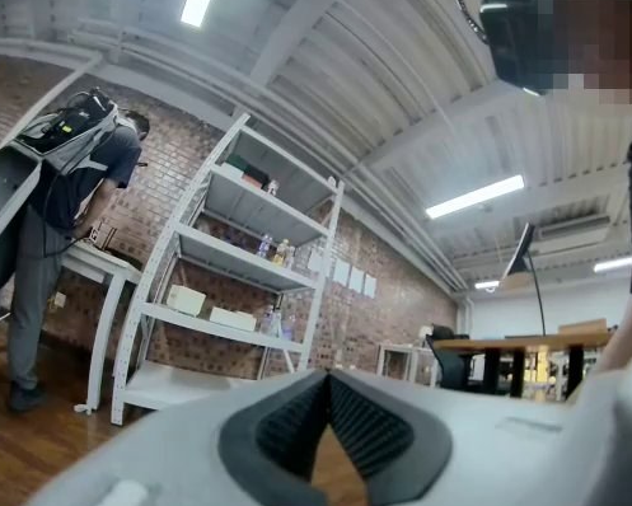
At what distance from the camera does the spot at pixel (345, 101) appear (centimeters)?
Looks like 178.1 cm.
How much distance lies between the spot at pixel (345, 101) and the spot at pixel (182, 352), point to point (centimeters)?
Roughly 272.8 cm.
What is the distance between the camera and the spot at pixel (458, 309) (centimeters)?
Estimated at 428.9 cm.
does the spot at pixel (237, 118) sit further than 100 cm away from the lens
yes
